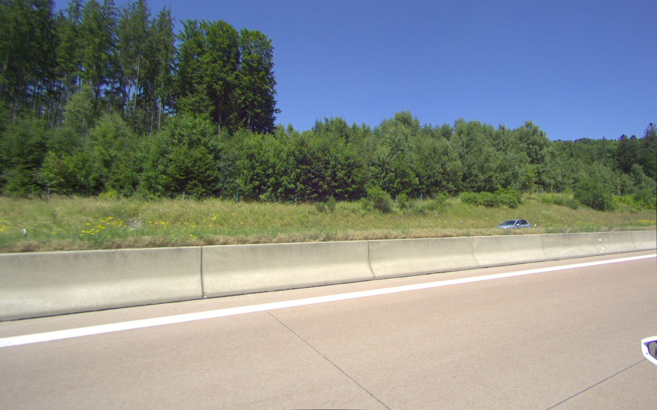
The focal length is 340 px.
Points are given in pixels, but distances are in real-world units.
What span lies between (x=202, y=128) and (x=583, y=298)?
39735 millimetres

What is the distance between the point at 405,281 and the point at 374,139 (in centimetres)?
4924

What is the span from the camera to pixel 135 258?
5.20 m

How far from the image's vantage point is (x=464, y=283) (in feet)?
22.7

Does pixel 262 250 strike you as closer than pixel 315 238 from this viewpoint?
Yes

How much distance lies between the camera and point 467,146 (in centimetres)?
6988

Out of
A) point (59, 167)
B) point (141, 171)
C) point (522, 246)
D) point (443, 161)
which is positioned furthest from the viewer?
point (443, 161)

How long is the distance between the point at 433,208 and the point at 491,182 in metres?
25.3

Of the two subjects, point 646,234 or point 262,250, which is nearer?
point 262,250

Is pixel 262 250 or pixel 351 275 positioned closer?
pixel 262 250

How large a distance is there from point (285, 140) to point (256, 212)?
14.7 m

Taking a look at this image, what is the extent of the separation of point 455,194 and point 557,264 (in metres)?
52.2

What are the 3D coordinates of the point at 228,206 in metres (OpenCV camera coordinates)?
(-9.49, -0.08, 31.24)

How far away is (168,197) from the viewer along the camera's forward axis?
34341 millimetres

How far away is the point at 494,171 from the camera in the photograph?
6316 centimetres

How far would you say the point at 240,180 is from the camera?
3728 centimetres

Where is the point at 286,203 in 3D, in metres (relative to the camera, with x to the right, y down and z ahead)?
(-4.96, -0.44, 37.30)

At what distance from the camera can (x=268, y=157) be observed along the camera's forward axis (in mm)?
39291

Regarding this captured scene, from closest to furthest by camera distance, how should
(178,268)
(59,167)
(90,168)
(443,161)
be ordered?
(178,268), (59,167), (90,168), (443,161)

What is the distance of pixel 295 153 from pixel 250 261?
35.8 m

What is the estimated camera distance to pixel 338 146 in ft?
155

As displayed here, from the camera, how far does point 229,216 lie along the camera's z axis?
96.0 ft

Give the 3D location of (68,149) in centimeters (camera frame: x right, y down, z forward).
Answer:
(-2511, -536, 3223)
